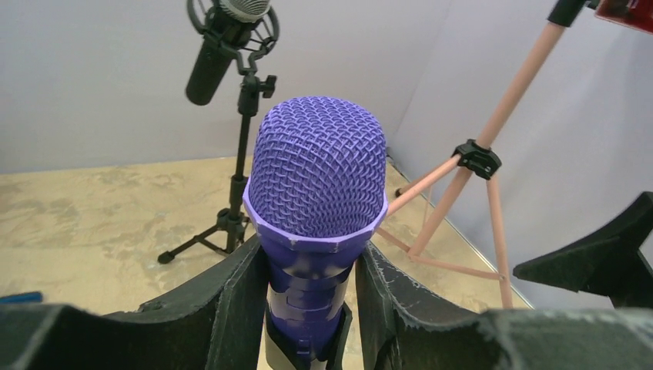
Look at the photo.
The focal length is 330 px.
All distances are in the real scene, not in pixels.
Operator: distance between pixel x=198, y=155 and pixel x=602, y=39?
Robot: approximately 724 millimeters
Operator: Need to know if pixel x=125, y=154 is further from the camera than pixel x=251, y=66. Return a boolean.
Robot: true
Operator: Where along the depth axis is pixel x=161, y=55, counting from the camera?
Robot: approximately 529 millimeters
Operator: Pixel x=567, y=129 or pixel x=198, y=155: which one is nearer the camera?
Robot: pixel x=567, y=129
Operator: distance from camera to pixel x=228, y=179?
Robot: approximately 651 millimeters
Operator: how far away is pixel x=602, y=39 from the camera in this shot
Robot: approximately 504 millimeters
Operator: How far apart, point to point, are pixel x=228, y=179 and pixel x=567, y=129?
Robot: approximately 616 millimeters
